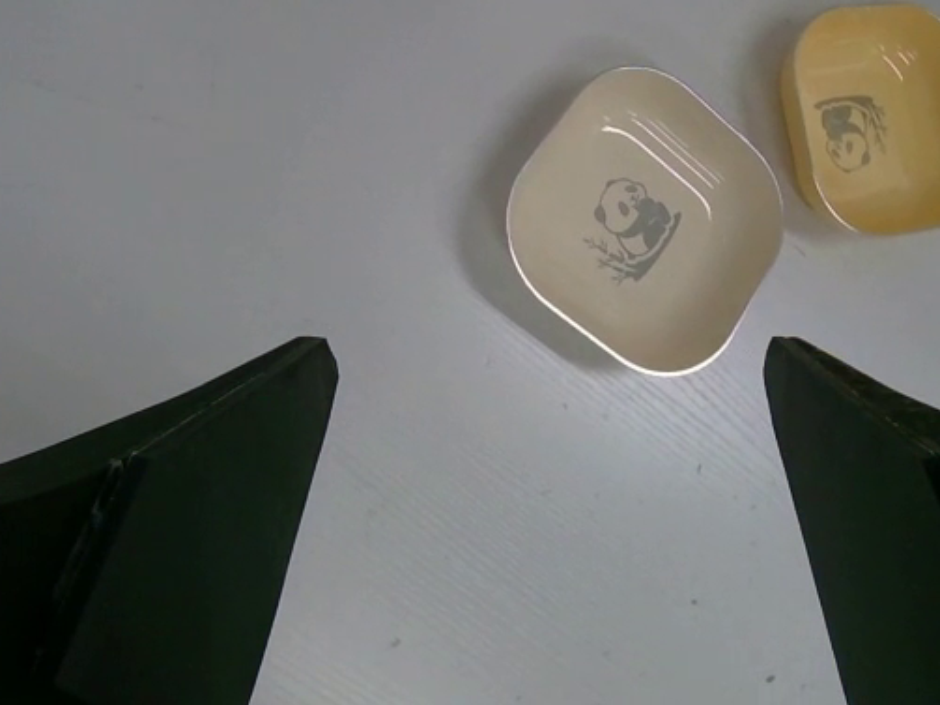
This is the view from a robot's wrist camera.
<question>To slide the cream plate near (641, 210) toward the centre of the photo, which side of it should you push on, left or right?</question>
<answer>Right</answer>
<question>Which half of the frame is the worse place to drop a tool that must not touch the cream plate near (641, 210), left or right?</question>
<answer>Right</answer>
